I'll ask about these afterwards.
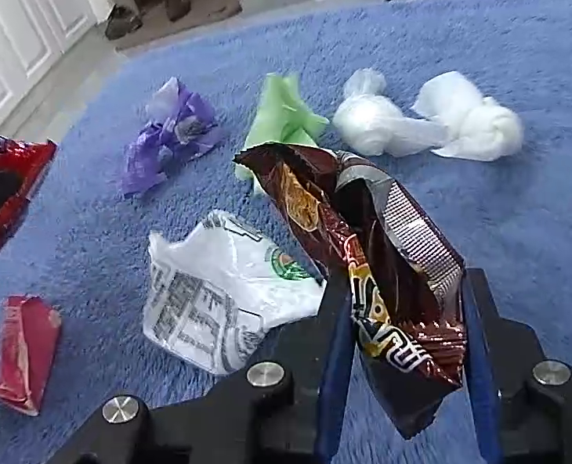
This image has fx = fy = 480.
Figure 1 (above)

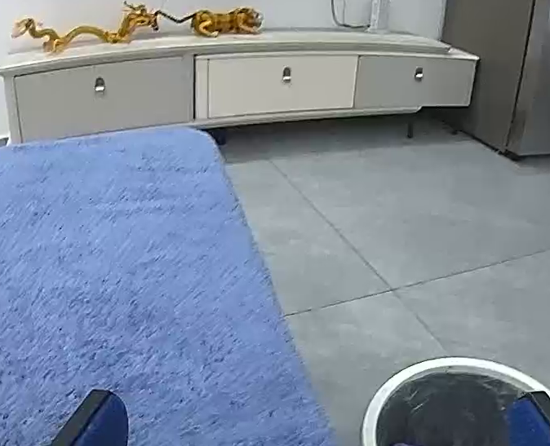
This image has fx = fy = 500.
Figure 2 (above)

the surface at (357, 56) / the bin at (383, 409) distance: 153.6 centimeters.
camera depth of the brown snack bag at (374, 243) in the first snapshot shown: 11.9 centimeters.
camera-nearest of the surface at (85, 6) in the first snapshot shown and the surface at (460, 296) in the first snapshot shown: The surface at (460, 296) in the first snapshot shown.
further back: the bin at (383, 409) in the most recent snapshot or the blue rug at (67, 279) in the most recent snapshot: The bin.
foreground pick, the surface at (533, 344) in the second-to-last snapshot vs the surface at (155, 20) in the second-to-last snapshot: The surface at (533, 344) in the second-to-last snapshot.
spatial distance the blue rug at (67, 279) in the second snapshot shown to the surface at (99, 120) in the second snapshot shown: 134.9 centimeters.
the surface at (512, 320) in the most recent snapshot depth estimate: 102.8 centimeters.
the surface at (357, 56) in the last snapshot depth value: 177.8 centimeters.
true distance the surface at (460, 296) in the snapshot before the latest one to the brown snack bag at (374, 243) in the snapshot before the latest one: 2.5 centimeters.
